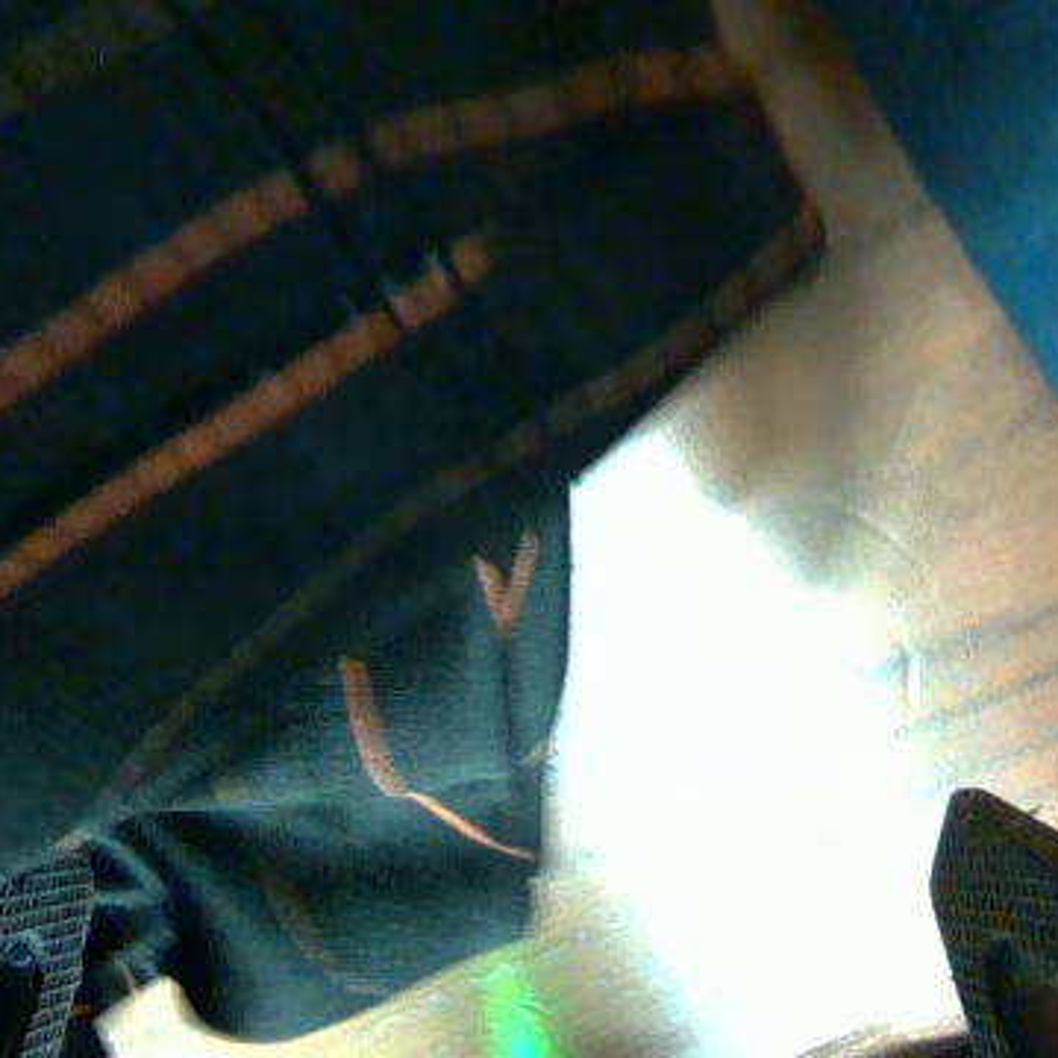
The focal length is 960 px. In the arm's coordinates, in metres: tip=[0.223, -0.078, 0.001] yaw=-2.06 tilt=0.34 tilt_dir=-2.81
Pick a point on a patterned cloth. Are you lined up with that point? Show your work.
Patterned cloth: pixel (130, 312)
Where the gripper would land: (475, 786)
Error right in the image: about -0.023 m
Error up in the image: about 0.057 m
Image right, in the arm's axes = (cos(yaw), sin(yaw)) = (cos(-2.06), sin(-2.06)) = (-0.470, -0.883)
Image up, in the arm's axes = (-sin(yaw), cos(yaw)) = (0.883, -0.470)
Move = error right * image right + error up * image up = -0.023 * (-0.470, -0.883) + 0.057 * (0.883, -0.470) = (0.061, -0.006) m
Goal = tip + move = (0.223, -0.078) + (0.061, -0.006) = (0.284, -0.084) m
Length of the move = sqrt(0.061^2 + (-0.006)^2) = 0.061 m
Lined up (within 0.02 m)? 0.061 >= 0.02, so no
